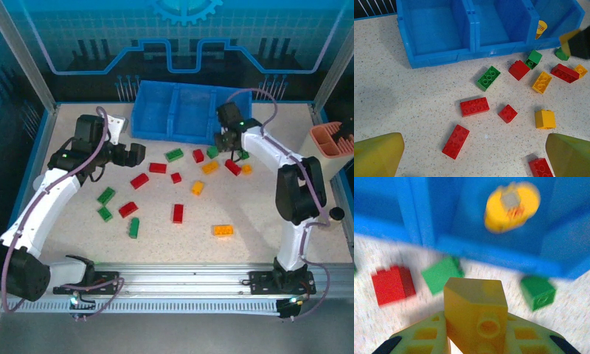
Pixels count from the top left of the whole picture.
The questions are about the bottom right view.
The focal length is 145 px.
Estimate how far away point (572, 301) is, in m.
0.196
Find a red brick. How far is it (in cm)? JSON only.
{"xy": [392, 284], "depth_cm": 16.0}
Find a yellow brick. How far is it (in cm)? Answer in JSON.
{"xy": [476, 298], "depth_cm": 6.7}
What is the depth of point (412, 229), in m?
0.125
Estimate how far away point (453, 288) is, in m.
0.075
